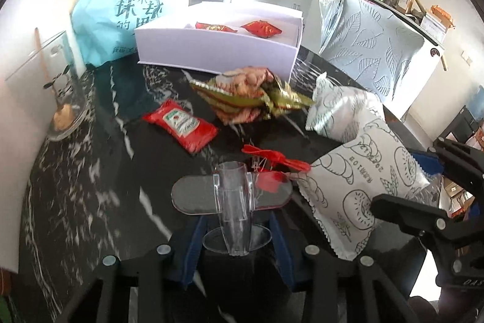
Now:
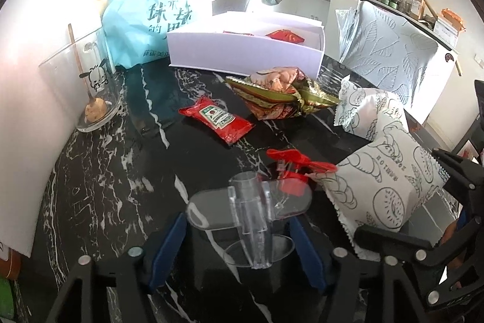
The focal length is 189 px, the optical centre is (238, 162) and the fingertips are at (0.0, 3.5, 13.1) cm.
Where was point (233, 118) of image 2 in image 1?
[198, 124]
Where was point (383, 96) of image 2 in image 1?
[361, 98]
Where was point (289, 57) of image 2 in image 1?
[260, 55]
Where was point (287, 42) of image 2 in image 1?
[259, 38]
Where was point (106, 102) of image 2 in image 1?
[74, 108]
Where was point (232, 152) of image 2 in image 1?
[195, 162]
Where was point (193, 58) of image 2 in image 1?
[160, 54]
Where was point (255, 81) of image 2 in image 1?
[220, 84]
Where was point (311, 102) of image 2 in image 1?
[281, 104]
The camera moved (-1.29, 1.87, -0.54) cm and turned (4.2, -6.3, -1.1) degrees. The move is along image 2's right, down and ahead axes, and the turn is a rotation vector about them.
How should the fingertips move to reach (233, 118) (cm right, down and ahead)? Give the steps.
Same point in image 1: (198, 124)
Lens distortion: small
With the camera's turn undone = (198, 124) rotated by (-4.2, 6.3, 1.1) degrees = (220, 138)
Disparity in y = 138 - 118 = 20 px
Pixels from centre = 138 - 162 = -24 px
Depth = (focal length × move down - pixels from centre × move ahead) / disparity = (189 × 1.87 - (-24) × (-0.54)) / 20 = (353.43 - 12.96) / 20 = 340.47 / 20 = 17.0 cm
Right of the camera = (x - centre x) × depth / focal length = (233 - 238) × 17.0 / 189 = -0.4 cm
Down from the camera = (y - centre y) × depth / focal length = (118 - 162) × 17.0 / 189 = -4.0 cm
From the fingertips = (right, down, depth) - fingertips = (-0.4, -4.0, 17.0) - (0.0, 3.5, 13.1) = (-0.4, -7.5, 3.9) cm
If I closed now, would that point be between the fingertips? no
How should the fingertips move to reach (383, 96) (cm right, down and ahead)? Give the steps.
Same point in image 1: (361, 98)
Lens distortion: too large to triangulate
Depth ≈ 15.0 cm
Right of the camera ≈ 15.6 cm
Down from the camera ≈ -7.1 cm
From the fingertips = (right, down, depth) - fingertips = (15.6, -7.1, 15.0) - (0.0, 3.5, 13.1) = (15.6, -10.6, 1.9) cm
If I closed now, would that point be between the fingertips? no
